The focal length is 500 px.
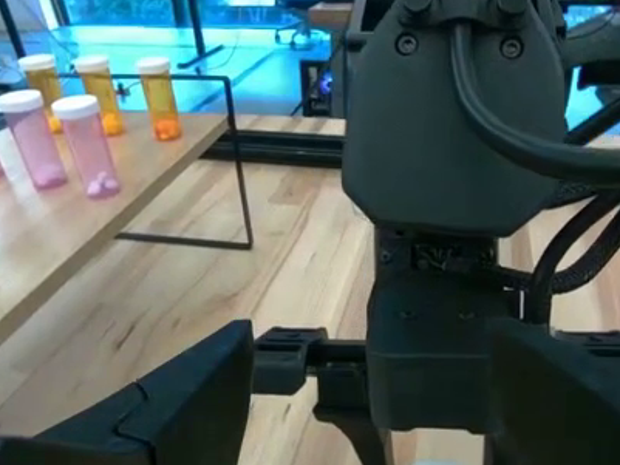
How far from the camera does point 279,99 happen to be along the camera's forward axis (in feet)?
10.84

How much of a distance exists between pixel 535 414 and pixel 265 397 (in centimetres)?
31.0

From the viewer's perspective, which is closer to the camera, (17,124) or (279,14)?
(17,124)

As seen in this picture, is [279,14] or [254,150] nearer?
[254,150]

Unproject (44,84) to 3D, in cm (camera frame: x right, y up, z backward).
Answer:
(-22.1, 12.3, -42.5)

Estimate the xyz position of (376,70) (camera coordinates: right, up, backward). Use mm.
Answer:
(19, 45, -141)

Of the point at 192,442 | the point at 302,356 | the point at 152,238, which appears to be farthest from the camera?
the point at 152,238

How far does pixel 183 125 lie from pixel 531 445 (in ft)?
1.35

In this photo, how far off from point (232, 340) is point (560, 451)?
57 millimetres

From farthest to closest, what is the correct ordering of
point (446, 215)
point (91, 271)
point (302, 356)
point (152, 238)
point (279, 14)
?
point (279, 14) → point (152, 238) → point (91, 271) → point (302, 356) → point (446, 215)

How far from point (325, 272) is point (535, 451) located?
1.365 feet

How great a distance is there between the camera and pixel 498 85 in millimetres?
134

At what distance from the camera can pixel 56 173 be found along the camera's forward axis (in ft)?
1.14

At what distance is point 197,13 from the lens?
13.853 ft

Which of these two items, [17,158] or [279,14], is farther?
[279,14]

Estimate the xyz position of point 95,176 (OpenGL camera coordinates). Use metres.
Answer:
(-0.141, 0.036, -0.333)

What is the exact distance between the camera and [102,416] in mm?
63

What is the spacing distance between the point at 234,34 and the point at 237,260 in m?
4.12

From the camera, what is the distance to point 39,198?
1.103 ft

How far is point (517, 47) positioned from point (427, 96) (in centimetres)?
2.7

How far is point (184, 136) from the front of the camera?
1.393 feet

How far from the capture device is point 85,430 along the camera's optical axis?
5.9cm

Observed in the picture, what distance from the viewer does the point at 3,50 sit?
3.75m
